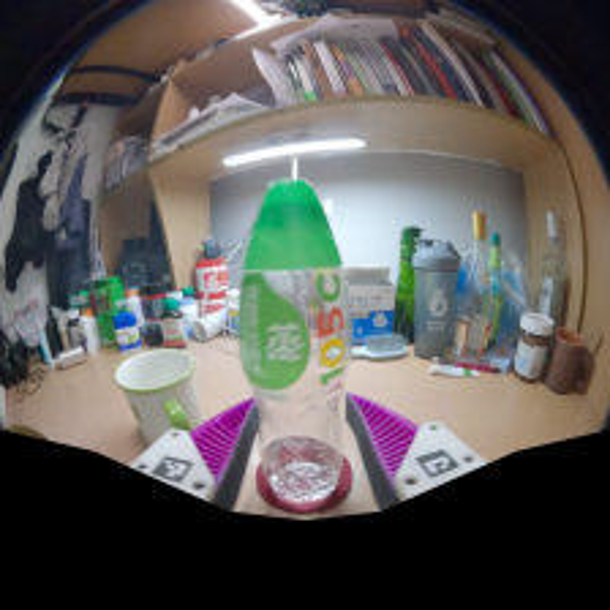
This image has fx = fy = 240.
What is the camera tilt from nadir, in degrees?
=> 77
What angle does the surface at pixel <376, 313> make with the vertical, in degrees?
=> 1
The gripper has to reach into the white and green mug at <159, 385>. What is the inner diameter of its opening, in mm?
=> 95
